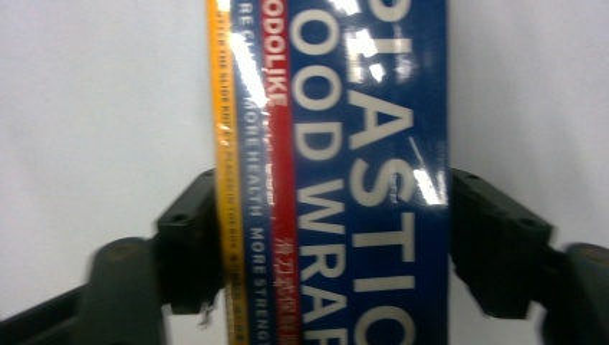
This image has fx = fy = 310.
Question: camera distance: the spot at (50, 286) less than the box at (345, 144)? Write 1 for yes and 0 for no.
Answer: 0

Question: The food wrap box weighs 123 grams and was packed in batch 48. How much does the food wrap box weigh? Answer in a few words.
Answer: 123 grams

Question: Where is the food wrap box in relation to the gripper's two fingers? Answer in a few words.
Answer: Between them

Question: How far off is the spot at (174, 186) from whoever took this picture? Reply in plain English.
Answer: Approximately 12.1 cm.

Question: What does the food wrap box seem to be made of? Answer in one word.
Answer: Cardboard

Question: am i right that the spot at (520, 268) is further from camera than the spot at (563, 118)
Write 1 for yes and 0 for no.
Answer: 0

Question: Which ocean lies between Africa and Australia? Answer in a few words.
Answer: The Indian Ocean

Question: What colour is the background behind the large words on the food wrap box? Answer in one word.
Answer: Blue

